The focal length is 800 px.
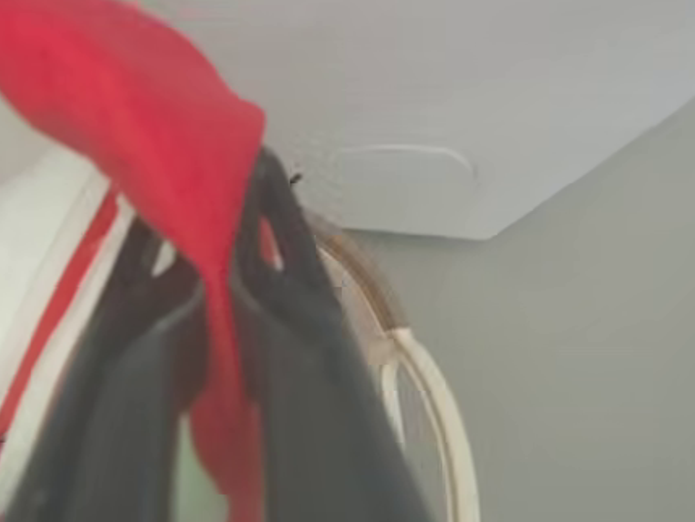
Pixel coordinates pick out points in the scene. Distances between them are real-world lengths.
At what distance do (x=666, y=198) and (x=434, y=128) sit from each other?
0.333 meters

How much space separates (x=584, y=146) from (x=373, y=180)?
11.5 centimetres

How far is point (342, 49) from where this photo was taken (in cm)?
33.7

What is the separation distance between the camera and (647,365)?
607 mm

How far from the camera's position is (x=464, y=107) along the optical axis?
39.9 cm

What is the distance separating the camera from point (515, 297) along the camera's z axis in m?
0.590

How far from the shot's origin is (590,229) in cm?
63.7

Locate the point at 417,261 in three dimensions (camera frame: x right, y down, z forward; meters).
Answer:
(0.046, 0.000, 0.569)

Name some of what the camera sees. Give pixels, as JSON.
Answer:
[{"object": "clothes", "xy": [110, 64]}]

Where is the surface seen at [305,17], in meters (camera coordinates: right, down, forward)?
(-0.016, -0.097, 0.312)

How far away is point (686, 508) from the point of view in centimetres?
57.5

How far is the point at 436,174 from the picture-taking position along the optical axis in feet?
1.533

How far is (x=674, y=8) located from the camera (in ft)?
1.102
